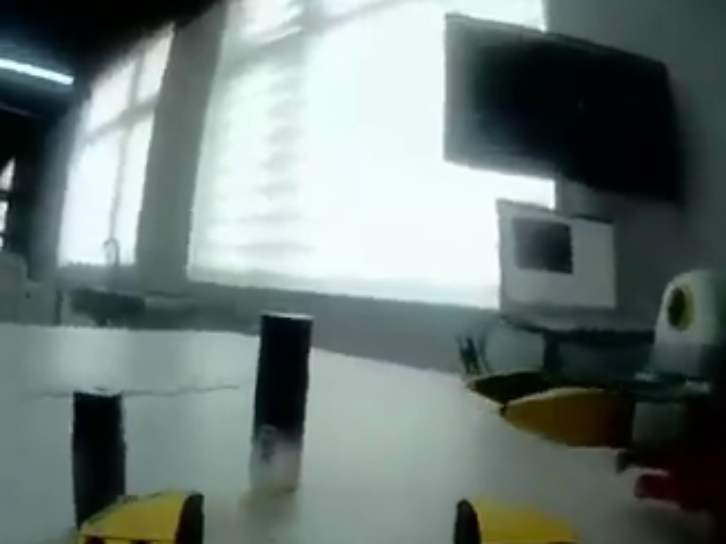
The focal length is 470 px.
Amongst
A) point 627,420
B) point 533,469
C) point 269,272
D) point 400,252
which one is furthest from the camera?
point 269,272

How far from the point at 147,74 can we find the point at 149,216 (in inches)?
47.19

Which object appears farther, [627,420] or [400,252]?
[400,252]

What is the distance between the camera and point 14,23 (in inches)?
97.67

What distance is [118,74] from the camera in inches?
129.15

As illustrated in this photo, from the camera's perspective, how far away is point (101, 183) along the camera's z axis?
3.13 m

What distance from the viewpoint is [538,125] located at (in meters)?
0.95

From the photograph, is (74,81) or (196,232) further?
(74,81)

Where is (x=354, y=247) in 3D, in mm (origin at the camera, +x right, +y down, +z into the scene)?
(-31, -88, 1678)

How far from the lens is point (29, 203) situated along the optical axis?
13.469 feet

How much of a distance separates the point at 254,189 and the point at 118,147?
1.71 meters

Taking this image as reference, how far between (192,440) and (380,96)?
5.134 ft

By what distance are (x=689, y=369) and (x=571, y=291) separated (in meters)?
0.86

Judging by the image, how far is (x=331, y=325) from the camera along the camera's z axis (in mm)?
1692

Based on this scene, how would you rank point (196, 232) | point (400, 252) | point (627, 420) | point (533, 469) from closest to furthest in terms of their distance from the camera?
point (627, 420) → point (533, 469) → point (400, 252) → point (196, 232)

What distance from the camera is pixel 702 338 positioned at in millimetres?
209

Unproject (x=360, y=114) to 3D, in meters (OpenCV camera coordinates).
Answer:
(0.001, -0.605, 1.736)

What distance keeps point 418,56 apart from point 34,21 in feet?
10.03

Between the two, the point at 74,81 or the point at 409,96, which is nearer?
the point at 409,96

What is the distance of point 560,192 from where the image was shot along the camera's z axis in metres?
1.20

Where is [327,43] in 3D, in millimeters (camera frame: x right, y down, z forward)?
(-132, -1009, 1896)

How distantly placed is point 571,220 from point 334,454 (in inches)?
35.26

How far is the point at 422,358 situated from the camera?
1460 millimetres
